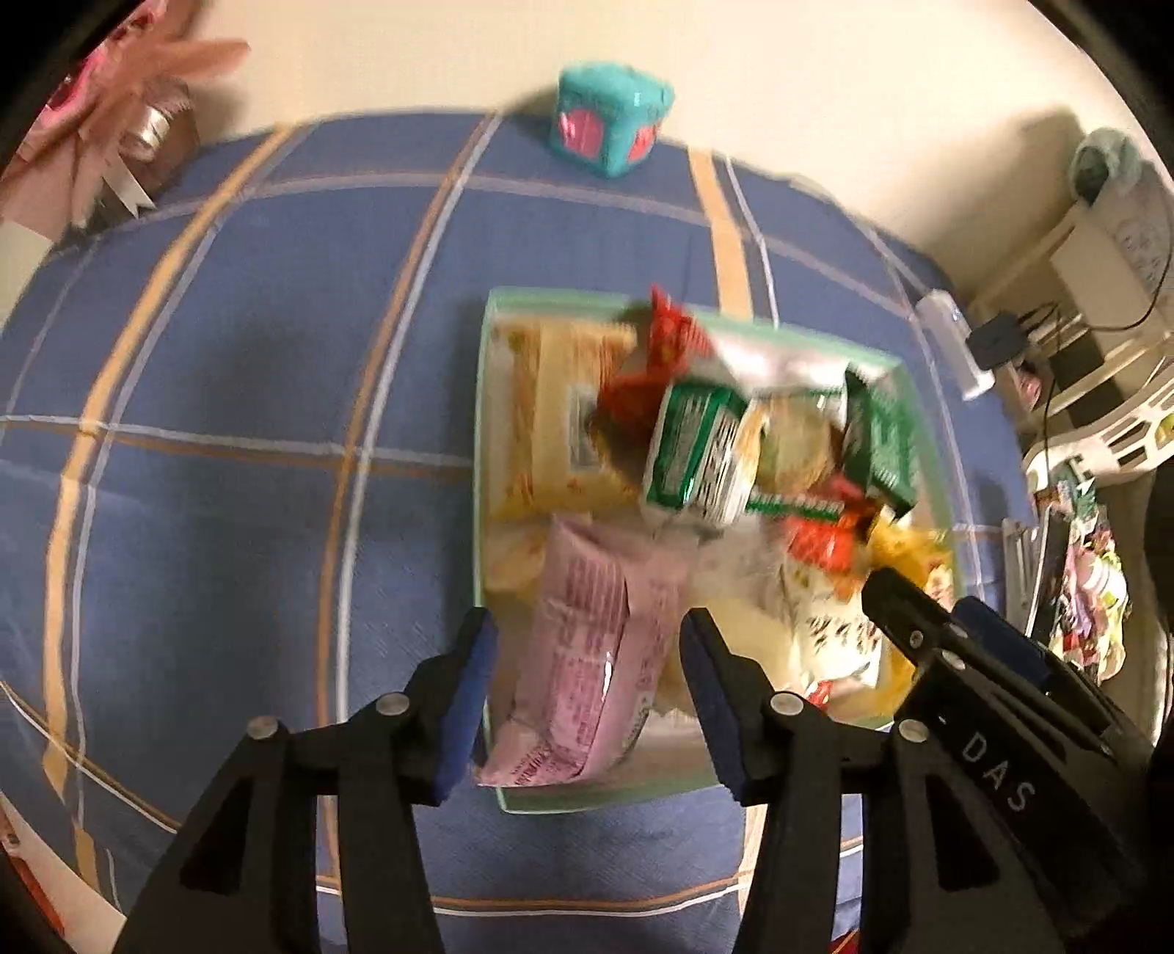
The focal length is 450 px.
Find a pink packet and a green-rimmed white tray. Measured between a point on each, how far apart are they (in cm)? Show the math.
Pink packet: at (588, 661), depth ≈ 13.2 cm
Green-rimmed white tray: at (486, 412), depth ≈ 19.3 cm
Offset across the image ≈ 9.9 cm
Depth offset = 19.3 - 13.2 = 6.1 cm
Distance = √(offset across the image² + depth offset²) = √(9.9² + 6.1²) = 11.6 cm
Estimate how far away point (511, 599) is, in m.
0.166
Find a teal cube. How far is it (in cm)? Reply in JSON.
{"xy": [610, 125], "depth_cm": 25.6}
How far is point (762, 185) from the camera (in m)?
0.354
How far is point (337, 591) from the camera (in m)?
0.179
